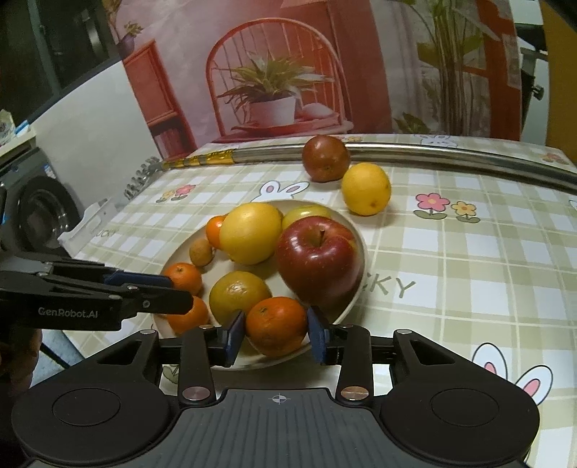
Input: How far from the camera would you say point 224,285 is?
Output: Approx. 17.2cm
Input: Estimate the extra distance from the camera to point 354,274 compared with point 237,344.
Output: Approx. 5.9cm
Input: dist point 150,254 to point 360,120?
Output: Approx. 61.4cm
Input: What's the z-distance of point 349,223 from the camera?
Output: Approx. 23.5cm
